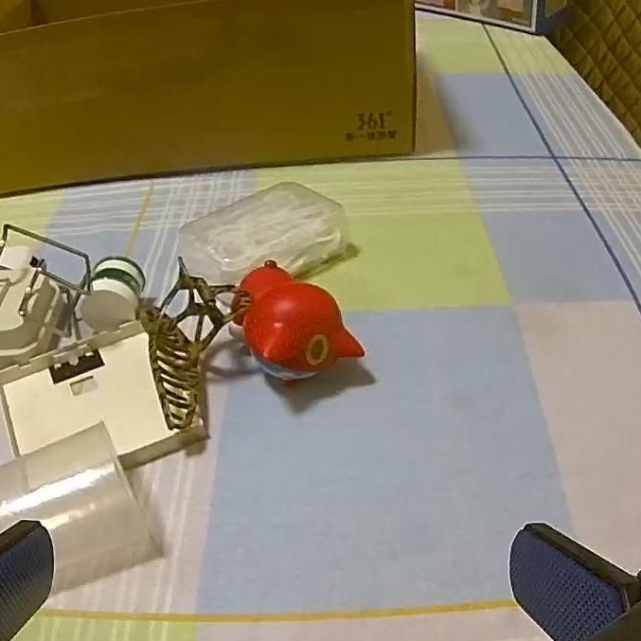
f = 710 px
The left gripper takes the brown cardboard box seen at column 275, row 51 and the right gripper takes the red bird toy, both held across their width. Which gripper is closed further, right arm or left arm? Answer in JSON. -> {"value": "right arm"}
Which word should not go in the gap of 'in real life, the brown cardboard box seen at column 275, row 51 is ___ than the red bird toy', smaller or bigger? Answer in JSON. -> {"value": "smaller"}
